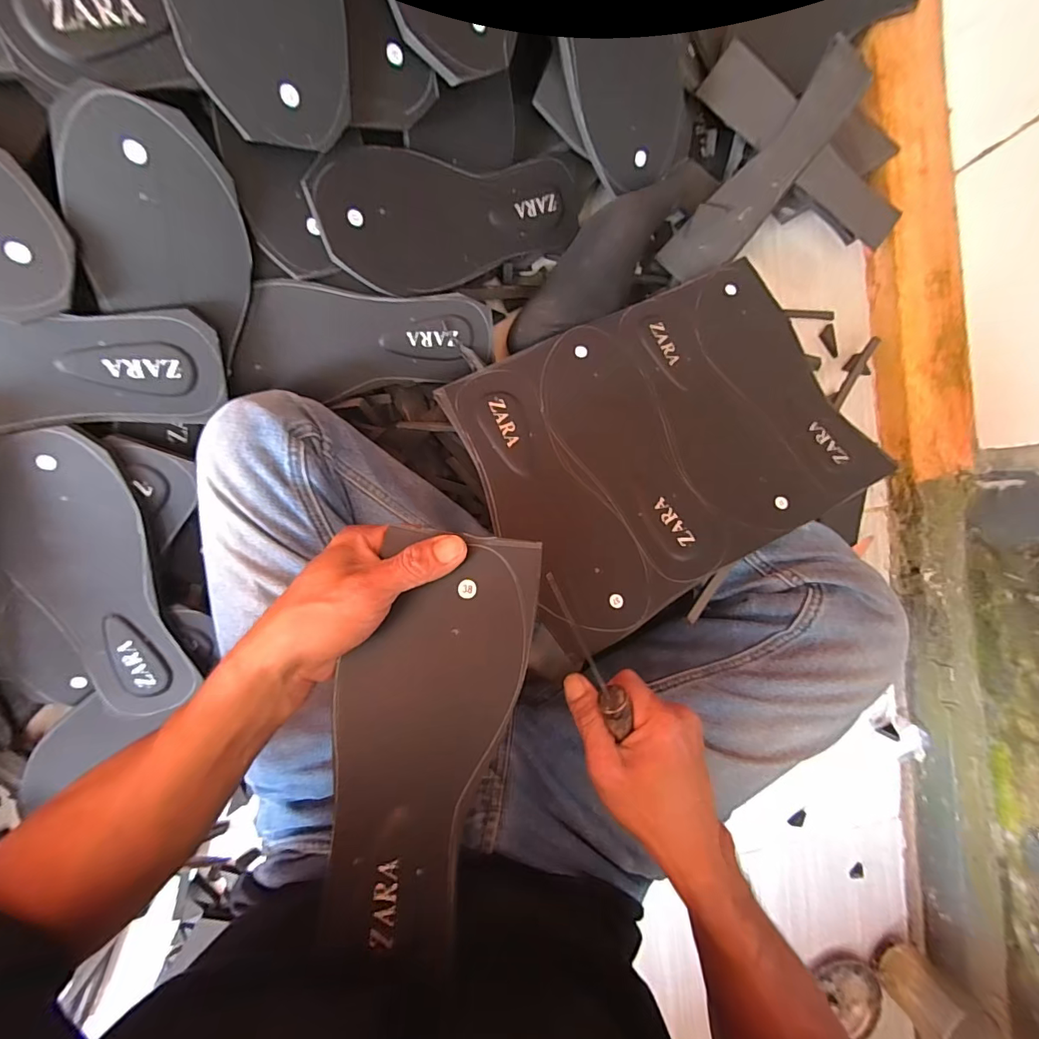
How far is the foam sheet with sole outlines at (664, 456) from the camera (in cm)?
41.6
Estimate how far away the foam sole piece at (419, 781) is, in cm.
26.0
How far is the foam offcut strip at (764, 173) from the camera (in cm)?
47.3
